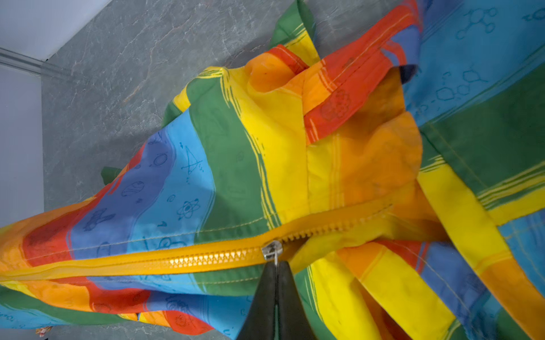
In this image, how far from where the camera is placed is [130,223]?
148 millimetres

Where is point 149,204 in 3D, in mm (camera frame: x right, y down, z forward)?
(-105, 32, 159)

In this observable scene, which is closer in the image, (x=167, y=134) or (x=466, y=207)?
(x=466, y=207)

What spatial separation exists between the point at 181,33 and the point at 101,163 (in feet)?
0.956

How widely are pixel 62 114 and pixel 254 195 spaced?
24.36 inches

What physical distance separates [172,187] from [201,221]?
0.161 feet

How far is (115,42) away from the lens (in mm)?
362

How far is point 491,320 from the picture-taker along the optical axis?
114 mm

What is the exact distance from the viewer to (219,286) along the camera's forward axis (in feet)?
0.412

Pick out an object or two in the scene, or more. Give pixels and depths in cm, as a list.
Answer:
- jacket (236, 153): 14.1 cm

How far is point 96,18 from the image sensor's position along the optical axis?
0.396 m

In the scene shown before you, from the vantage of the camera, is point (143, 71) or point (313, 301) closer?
point (313, 301)

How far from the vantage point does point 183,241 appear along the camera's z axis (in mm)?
132

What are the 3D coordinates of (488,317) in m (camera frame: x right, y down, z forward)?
(0.127, 0.086, 0.114)

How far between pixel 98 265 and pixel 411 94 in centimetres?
26.6

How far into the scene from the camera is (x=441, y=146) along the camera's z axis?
0.425 ft

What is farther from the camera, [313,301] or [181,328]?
[181,328]

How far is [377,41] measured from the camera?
0.403ft
